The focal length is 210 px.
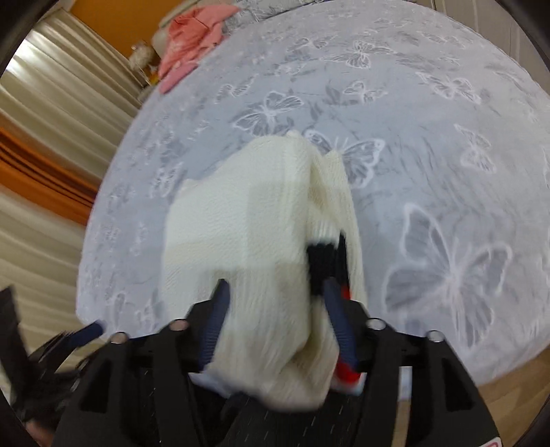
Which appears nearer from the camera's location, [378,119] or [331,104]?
[378,119]

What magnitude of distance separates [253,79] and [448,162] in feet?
1.545

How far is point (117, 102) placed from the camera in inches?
52.53

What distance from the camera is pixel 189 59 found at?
912 millimetres

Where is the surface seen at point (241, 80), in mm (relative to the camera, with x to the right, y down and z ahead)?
(-94, -403, 464)

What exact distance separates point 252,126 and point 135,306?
0.409m

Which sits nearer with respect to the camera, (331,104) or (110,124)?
(331,104)

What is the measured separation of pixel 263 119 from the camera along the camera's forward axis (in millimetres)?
347

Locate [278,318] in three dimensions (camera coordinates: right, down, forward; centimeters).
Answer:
(0.2, 6.1, 14.1)

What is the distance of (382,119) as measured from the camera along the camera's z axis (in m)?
0.243

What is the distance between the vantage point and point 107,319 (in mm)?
378

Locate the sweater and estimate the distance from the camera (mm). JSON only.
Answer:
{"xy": [268, 240], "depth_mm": 167}

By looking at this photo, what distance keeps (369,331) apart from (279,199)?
12.8 centimetres

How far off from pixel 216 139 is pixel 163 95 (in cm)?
83.2

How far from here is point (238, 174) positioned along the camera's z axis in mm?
211

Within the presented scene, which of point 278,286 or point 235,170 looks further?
point 235,170

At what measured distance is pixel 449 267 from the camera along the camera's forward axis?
0.508 feet

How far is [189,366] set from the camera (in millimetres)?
62
